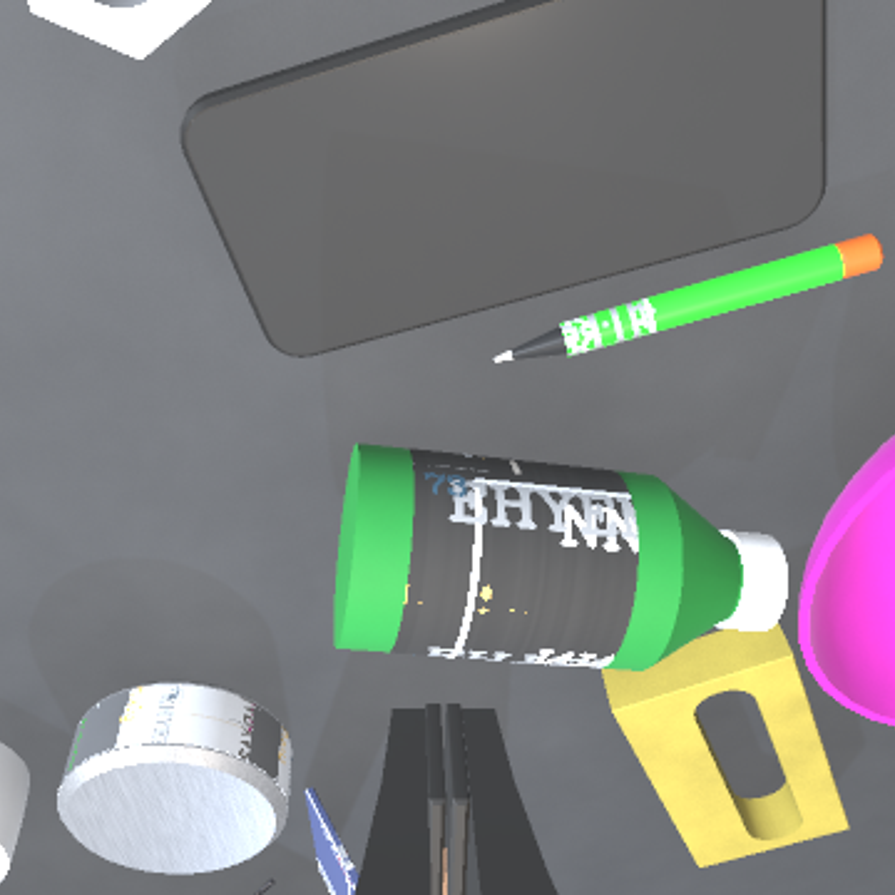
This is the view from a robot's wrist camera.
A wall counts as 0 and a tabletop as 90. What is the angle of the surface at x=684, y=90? 90 degrees
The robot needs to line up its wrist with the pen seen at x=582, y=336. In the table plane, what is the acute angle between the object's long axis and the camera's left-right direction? 16 degrees
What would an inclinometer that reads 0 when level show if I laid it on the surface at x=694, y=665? 90 degrees
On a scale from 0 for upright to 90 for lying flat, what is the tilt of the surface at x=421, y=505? 23 degrees
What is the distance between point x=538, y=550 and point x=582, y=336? 60 mm
